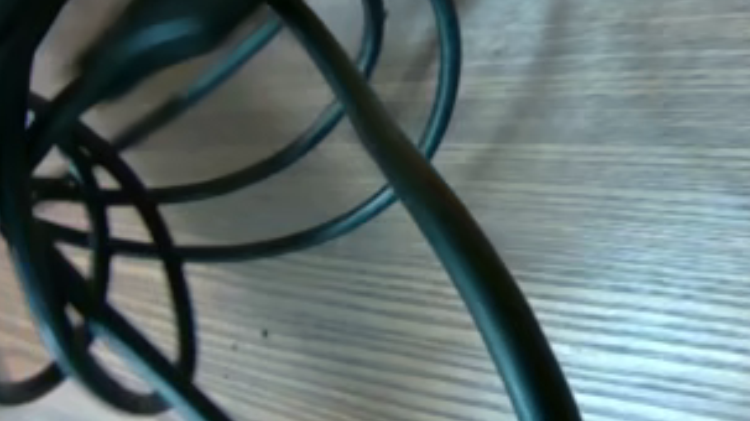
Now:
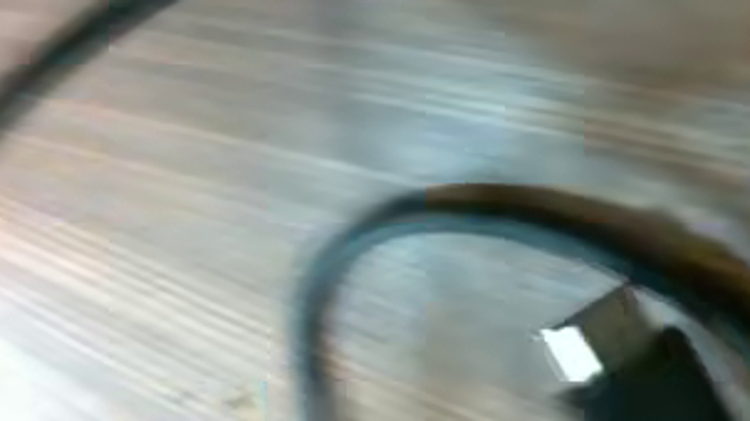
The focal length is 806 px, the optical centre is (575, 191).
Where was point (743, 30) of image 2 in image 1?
[419, 30]
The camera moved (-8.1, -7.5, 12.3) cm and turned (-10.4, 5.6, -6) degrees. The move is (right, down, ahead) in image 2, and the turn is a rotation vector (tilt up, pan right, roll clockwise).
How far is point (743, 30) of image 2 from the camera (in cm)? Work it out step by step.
Same point in image 1: (419, 30)
Lens distortion: small
Without the rotation = (419, 30) rotated by (10.4, -5.6, 6) degrees = (351, -157)
Disparity in x = 351 - 743 = -392 px
Pixels from centre = 351 - 575 = -224 px
Depth = (focal length * move right - pixels from centre * move ahead) / disparity = (806 * (-8.1) - (-224) * 12.3) / (-392) = (-6528.6 - (-2755.2)) / (-392) = -3773.4 / (-392) = 9.6 cm
